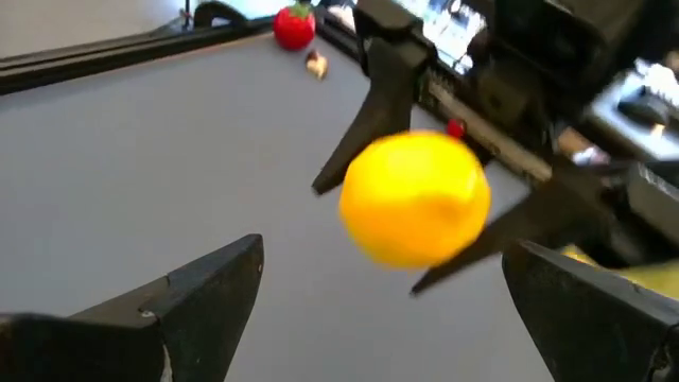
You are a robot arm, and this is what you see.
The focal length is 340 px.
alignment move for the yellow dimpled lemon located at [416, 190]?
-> Right 1.7 cm, then up 1.4 cm.
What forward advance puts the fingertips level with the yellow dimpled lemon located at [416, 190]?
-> 2.2 cm.
